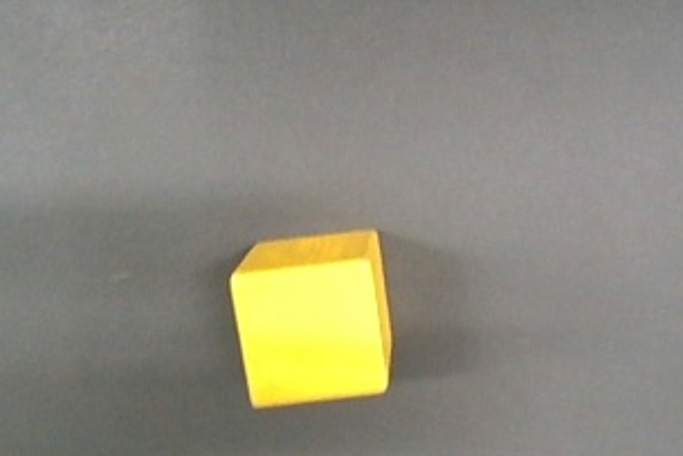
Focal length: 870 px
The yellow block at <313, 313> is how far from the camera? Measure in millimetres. 302 millimetres.
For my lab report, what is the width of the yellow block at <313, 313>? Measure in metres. 0.052 metres.
